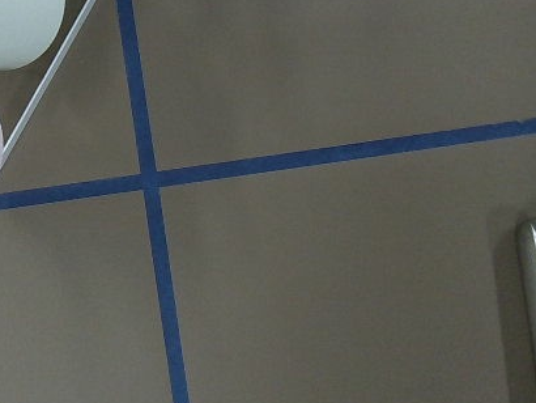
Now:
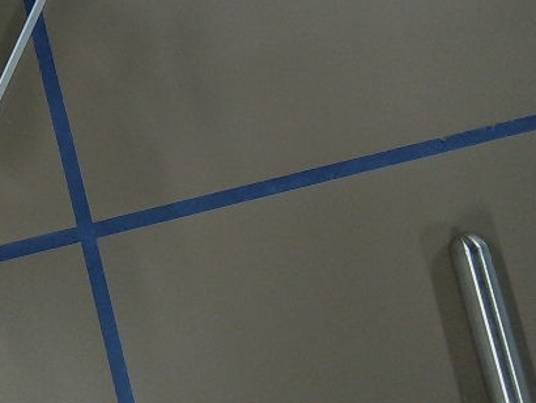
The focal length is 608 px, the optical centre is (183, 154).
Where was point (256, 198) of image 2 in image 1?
[324, 163]
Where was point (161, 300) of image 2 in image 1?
[218, 255]
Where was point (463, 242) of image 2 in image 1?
[532, 227]
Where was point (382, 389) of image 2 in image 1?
[430, 365]
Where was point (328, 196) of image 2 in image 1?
[398, 168]
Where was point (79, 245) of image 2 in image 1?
[141, 193]
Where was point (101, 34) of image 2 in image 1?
out of view
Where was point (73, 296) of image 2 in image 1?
[131, 242]
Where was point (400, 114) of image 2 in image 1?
[481, 92]
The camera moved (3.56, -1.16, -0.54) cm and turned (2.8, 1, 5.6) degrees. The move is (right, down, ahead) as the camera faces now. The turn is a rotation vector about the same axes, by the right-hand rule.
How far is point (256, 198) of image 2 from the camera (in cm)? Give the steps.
Match in image 1: (324, 163)
Lens distortion: small
Corrected for the turn = (324, 163) rotated by (-2.8, -1, -5.6) degrees = (315, 179)
Parallax in x = 315 − 256 = 59 px
Pixels from centre = 315 − 183 = 132 px
Depth = (focal length × move right − pixels from centre × move ahead) / parallax = (608 × 3.56 − 132 × (-0.54)) / 59 = (2164.48 − (-71.28)) / 59 = 2235.76 / 59 = 37.9 cm
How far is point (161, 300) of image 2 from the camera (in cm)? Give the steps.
Match in image 1: (218, 255)
Lens distortion: small
Corrected for the turn = (218, 255) rotated by (-2.8, -1, -5.6) degrees = (219, 282)
Parallax in x = 219 − 161 = 58 px
Pixels from centre = 219 − 183 = 36 px
Depth = (focal length × move right − pixels from centre × move ahead) / parallax = (608 × 3.56 − 36 × (-0.54)) / 58 = (2164.48 − (-19.44)) / 58 = 2183.92 / 58 = 37.7 cm
